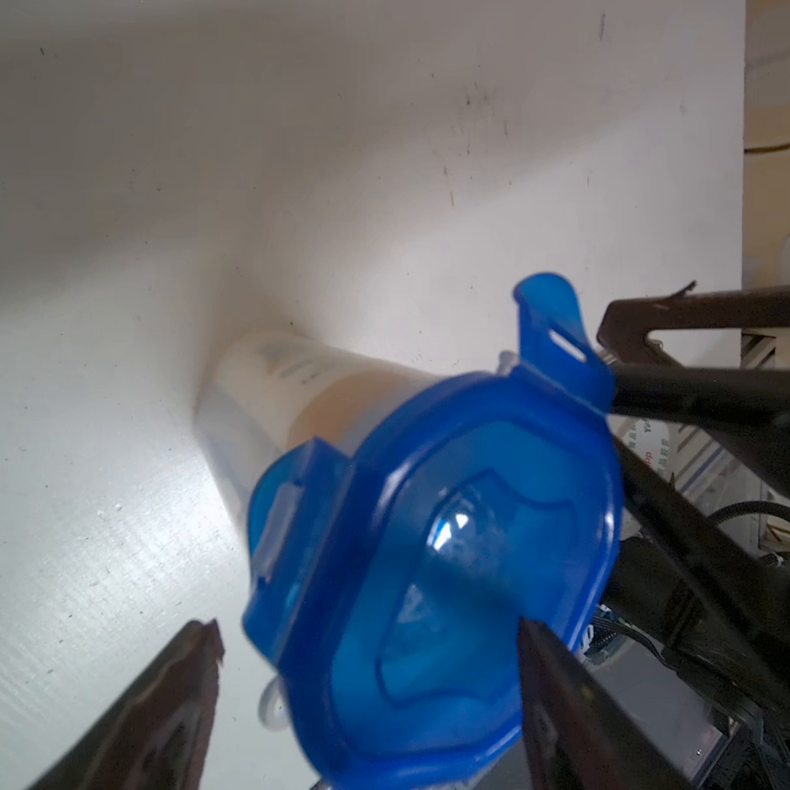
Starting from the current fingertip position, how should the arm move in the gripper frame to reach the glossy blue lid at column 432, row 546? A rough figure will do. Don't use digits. One inch to the right, one inch up, zero inches forward.
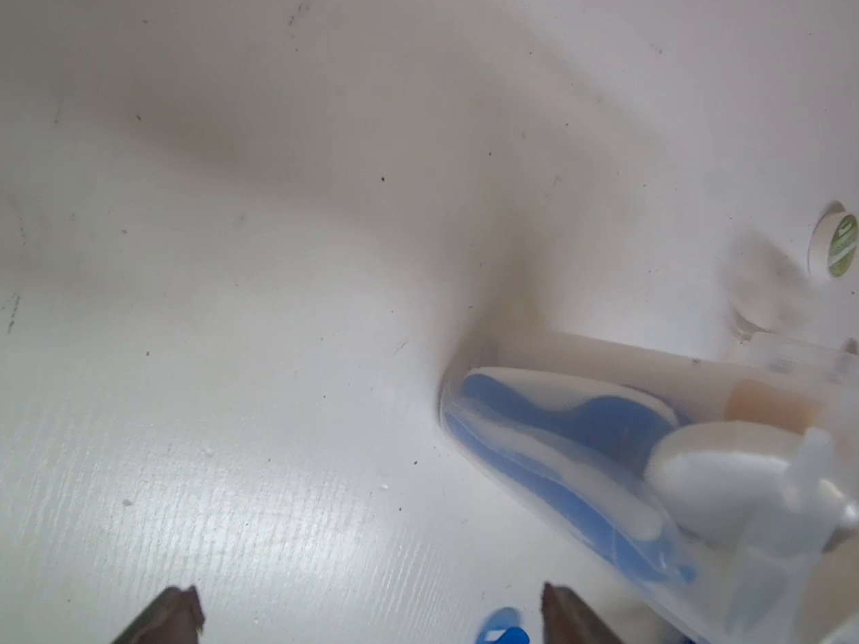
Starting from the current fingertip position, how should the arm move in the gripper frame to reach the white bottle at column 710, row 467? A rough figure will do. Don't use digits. Four inches to the right, zero inches up, one inch forward.
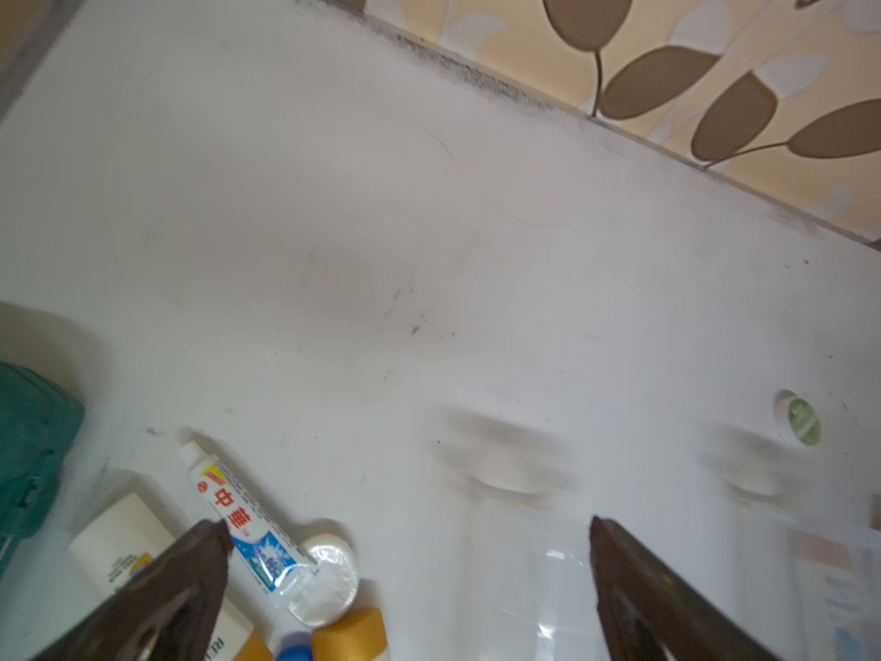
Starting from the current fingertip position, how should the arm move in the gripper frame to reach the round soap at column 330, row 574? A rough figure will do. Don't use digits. Two inches to the left, six inches down, three inches forward.
